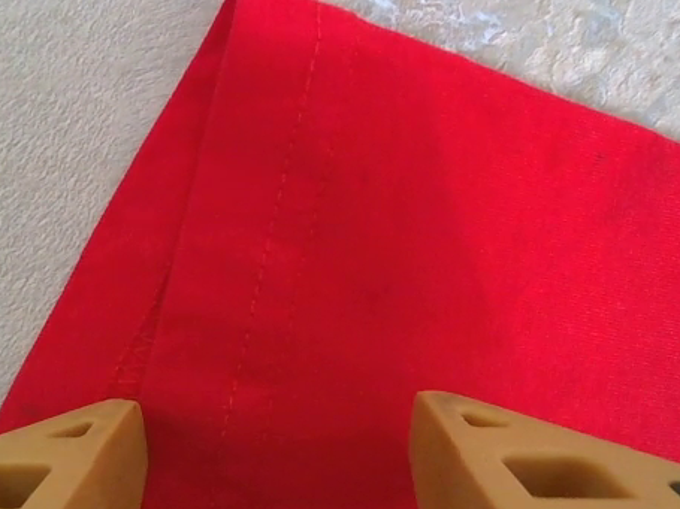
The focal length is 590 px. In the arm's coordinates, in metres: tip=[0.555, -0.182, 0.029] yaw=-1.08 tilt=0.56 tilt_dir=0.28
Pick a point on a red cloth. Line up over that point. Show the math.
Red cloth: pixel (354, 220)
Spot straight below the gripper: (272, 419)
Error right in the picture ≈ 0.014 m
Error up in the picture ≈ 0.033 m
Picture right, in the arm's axes = (cos(yaw), sin(yaw)) = (cos(-1.08), sin(-1.08)) = (0.471, -0.882)
Picture up, in the arm's axes = (-sin(yaw), cos(yaw)) = (0.882, 0.471)
Move = error right × picture right + error up × picture up = 0.014 × (0.471, -0.882) + 0.033 × (0.882, 0.471) = (0.036, 0.003) m
New position = tip + move = (0.555, -0.182) + (0.036, 0.003) = (0.591, -0.179) m
Distance to move = √(0.036² + 0.003²) = 0.036 m
Lined up before moving (within 0.02 m)? 0.036 ≥ 0.02, so no
